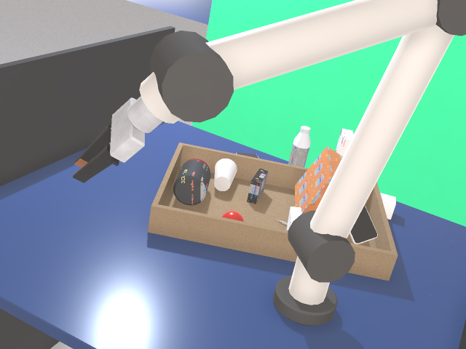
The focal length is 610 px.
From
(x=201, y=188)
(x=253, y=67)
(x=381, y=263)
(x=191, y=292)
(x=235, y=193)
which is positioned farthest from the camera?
(x=235, y=193)

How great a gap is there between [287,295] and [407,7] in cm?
63.6

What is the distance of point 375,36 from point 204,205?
79.2 cm

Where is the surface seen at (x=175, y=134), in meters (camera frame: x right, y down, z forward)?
(-0.195, -0.133, 2.050)

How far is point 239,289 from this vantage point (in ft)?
4.424

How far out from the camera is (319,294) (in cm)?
127.9

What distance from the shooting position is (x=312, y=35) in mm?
936

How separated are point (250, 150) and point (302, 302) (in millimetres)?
843

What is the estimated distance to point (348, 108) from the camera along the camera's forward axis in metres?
2.173

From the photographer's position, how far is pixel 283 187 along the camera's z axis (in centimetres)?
183.2

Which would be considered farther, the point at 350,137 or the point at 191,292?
the point at 350,137

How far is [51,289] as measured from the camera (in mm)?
1236

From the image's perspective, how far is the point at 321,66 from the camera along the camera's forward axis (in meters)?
2.167

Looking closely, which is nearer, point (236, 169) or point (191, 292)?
point (191, 292)

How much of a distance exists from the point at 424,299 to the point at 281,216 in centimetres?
43.3

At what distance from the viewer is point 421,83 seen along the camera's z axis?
1095 millimetres

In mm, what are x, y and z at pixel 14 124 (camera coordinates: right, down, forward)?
(-545, -125, 1525)
